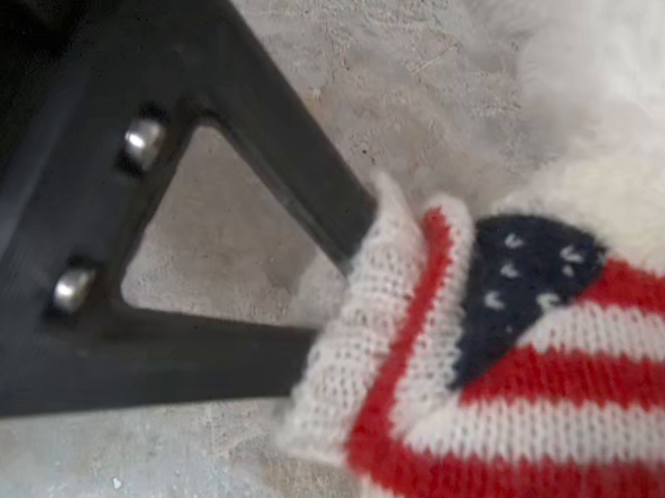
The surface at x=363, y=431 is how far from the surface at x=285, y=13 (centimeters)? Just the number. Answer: 22.9
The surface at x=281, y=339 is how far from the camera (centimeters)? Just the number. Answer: 10.0
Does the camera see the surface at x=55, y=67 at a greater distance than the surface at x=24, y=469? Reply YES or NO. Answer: NO.
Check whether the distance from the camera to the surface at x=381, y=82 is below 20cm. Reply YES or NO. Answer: NO.
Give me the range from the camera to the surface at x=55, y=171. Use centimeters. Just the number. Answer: 7.9
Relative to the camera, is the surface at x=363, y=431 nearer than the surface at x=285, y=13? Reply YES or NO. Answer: YES.
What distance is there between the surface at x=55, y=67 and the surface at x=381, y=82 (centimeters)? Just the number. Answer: 19.3
